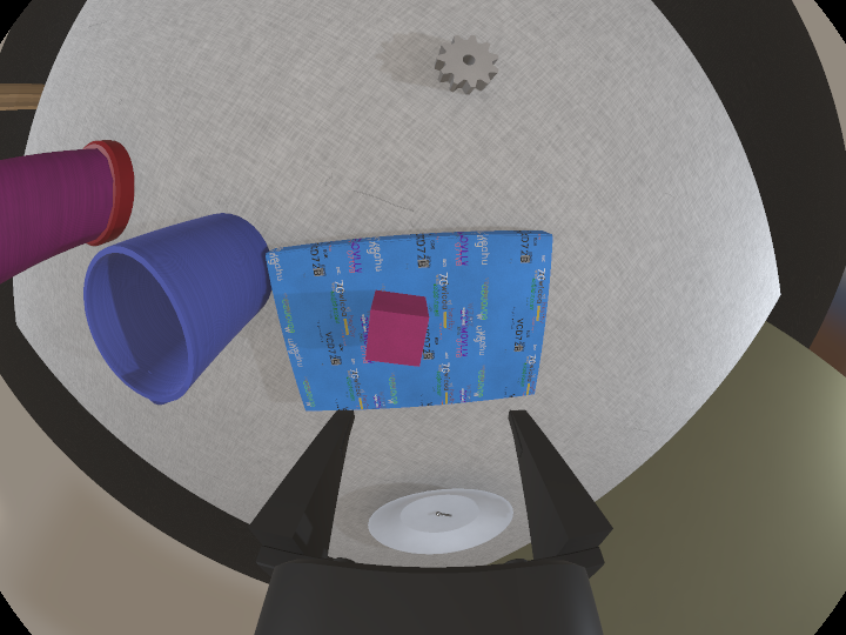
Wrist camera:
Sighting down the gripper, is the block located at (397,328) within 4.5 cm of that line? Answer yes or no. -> yes
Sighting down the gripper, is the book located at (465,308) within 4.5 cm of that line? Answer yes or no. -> yes
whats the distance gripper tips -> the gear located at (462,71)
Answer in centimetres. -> Approximately 17.9 cm.
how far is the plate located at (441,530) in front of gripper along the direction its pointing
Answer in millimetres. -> 109 mm ahead.
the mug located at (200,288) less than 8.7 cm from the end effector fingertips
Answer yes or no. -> no
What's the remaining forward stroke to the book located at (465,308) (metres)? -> It's 0.094 m.
